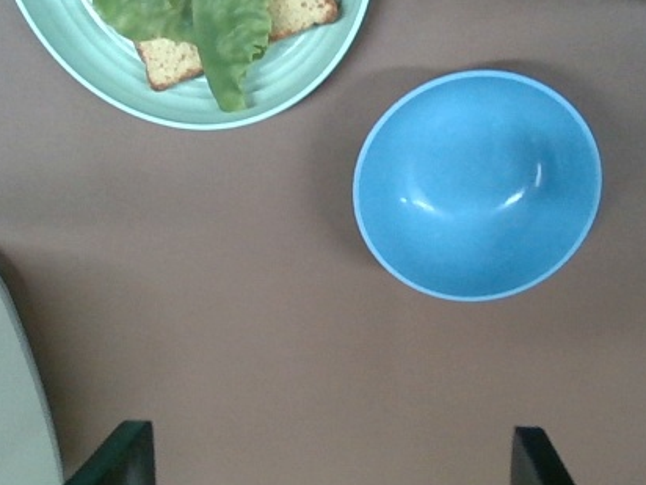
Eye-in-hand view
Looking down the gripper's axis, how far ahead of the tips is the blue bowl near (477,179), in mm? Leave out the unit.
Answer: 218
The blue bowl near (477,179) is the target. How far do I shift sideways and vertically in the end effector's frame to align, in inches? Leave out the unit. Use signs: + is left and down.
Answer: [-2.9, -2.9]
